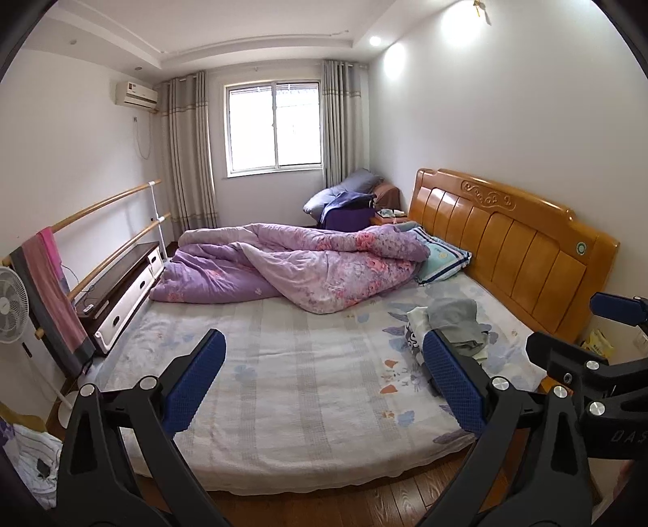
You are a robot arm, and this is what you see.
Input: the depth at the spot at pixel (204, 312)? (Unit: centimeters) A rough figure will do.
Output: 114 cm
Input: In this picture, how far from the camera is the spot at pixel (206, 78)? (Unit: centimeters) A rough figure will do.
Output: 248 cm
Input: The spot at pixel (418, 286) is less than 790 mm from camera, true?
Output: no
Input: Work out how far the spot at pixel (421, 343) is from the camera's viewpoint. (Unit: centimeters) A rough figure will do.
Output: 82 cm
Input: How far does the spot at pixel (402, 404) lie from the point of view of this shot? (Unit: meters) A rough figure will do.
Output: 0.70 m
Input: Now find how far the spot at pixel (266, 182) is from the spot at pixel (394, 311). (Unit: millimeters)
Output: 2841 mm
